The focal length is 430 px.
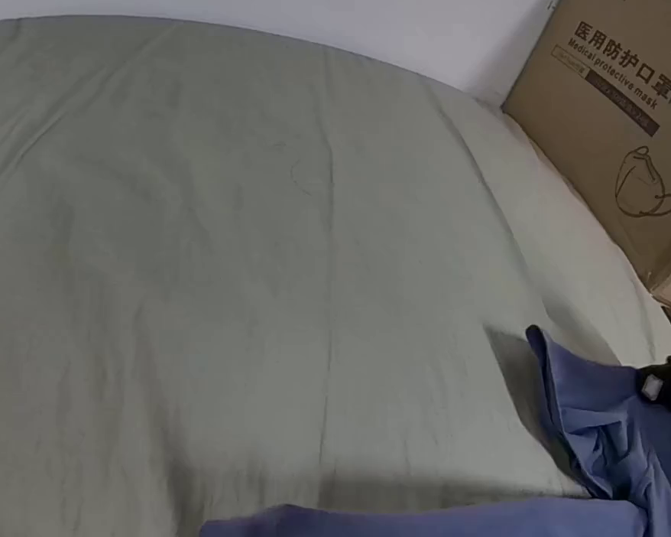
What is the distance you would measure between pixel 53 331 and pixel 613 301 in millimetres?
605

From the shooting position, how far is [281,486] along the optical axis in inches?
7.45

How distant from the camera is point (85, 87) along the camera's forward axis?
1.368ft

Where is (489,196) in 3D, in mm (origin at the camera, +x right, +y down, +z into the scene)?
(196, -96, 541)

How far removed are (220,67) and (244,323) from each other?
0.44 m

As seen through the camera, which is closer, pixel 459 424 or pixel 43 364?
pixel 43 364

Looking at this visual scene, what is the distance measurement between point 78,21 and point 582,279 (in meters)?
0.86

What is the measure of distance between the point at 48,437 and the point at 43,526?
1.73 inches

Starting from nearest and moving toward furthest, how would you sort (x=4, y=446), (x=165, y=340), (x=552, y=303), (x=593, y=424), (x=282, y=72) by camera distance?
(x=4, y=446) < (x=165, y=340) < (x=593, y=424) < (x=552, y=303) < (x=282, y=72)

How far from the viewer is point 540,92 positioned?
92.3 cm

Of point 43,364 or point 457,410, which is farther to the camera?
point 457,410

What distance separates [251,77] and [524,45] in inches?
29.07

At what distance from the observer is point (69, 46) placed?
1.664ft

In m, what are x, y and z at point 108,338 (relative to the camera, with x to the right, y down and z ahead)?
(-0.122, 0.034, 0.210)

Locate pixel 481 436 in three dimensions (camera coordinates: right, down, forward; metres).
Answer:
(0.100, 0.102, 0.263)

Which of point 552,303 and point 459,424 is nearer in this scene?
point 459,424

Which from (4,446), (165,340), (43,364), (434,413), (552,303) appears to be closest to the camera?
(4,446)

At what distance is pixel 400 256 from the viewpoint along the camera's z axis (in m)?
0.36

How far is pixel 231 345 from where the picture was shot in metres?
0.24

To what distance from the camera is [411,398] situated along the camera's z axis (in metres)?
0.26

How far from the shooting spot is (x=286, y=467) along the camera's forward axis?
0.20m

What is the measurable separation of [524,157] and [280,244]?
2.062 feet

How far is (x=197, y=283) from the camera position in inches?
10.27
